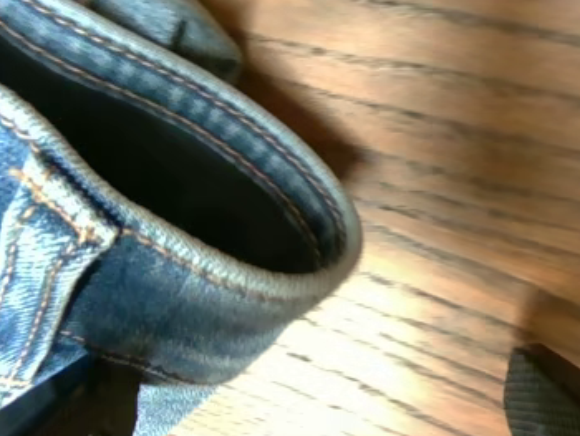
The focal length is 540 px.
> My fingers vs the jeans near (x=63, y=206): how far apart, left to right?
Left by 34 mm.
